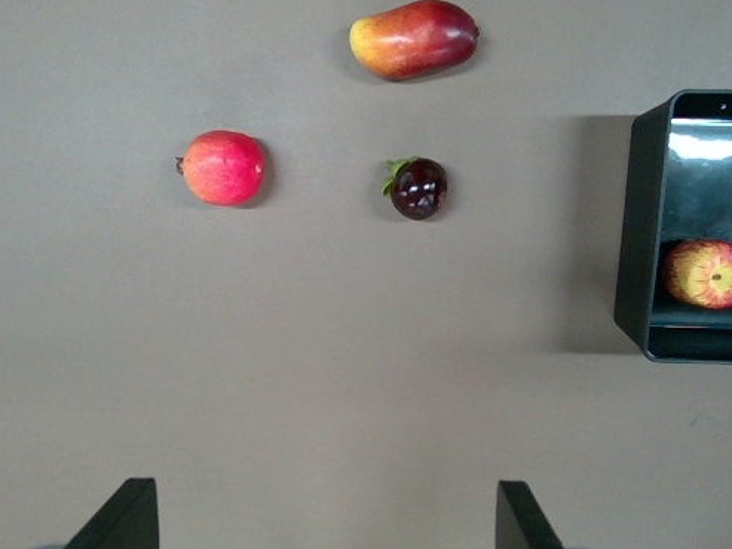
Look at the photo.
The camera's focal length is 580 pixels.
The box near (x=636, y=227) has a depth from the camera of 56.6 cm.
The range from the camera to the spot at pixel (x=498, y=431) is 65.5 cm.
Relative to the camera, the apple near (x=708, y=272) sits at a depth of 54.7 cm.
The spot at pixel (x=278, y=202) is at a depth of 62.6 cm.
